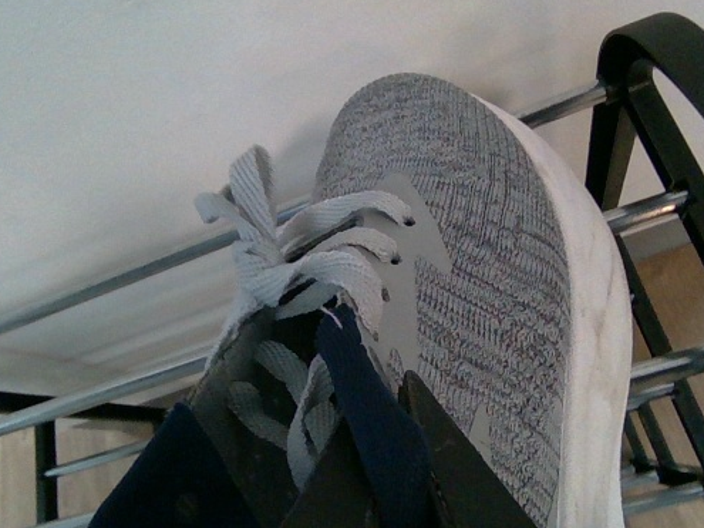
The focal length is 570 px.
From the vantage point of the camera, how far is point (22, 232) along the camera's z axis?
0.983 ft

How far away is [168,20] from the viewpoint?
207 mm

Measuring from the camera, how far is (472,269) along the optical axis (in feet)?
0.438

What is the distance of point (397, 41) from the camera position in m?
0.243

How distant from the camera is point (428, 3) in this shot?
9.03 inches

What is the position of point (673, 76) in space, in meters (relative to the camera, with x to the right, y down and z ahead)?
(0.094, -0.055, 0.165)

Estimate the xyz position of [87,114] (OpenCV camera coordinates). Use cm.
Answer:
(-11.2, -6.4, 23.8)

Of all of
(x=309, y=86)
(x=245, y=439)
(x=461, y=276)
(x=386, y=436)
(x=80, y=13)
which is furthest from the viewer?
(x=309, y=86)

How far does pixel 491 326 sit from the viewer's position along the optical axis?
125mm

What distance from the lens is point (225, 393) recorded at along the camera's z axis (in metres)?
0.105

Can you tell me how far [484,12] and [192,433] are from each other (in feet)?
0.702

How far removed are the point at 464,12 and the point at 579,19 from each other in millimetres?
60

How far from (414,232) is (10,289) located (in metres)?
0.313

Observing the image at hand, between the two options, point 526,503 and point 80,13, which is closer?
point 526,503

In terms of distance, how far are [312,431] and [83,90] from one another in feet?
0.641

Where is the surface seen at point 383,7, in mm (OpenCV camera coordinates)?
(12, -102, 225)

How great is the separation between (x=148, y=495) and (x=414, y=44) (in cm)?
21.2

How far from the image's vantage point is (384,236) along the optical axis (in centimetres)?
12.7

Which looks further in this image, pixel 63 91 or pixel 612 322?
pixel 63 91

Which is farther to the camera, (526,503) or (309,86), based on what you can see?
(309,86)

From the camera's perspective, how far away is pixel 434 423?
0.080m

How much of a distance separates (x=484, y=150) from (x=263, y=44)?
0.116 metres

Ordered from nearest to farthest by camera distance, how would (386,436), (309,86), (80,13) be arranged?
(386,436), (80,13), (309,86)
